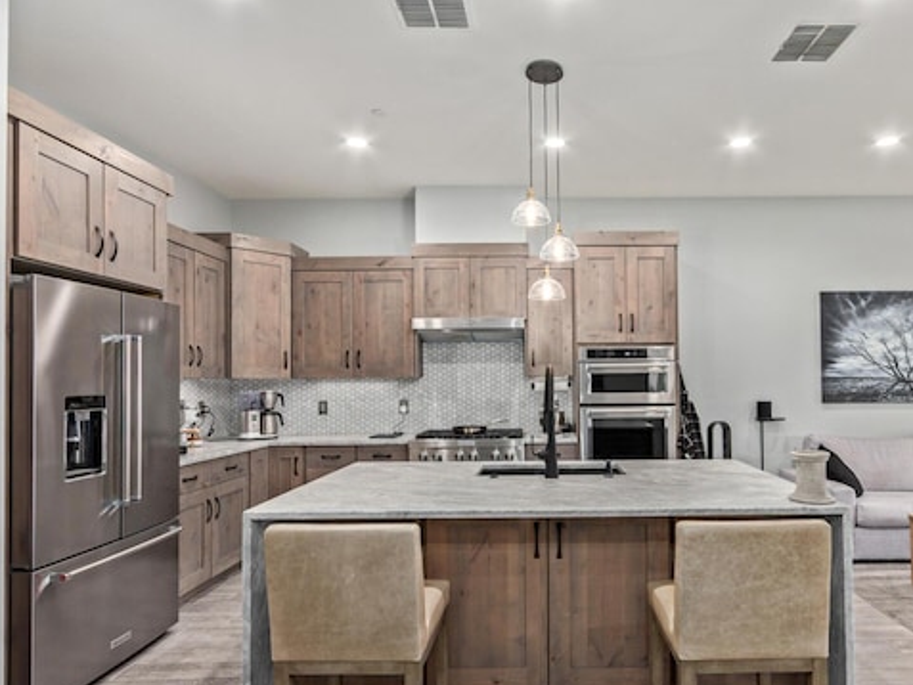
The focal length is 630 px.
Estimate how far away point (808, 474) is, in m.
2.184
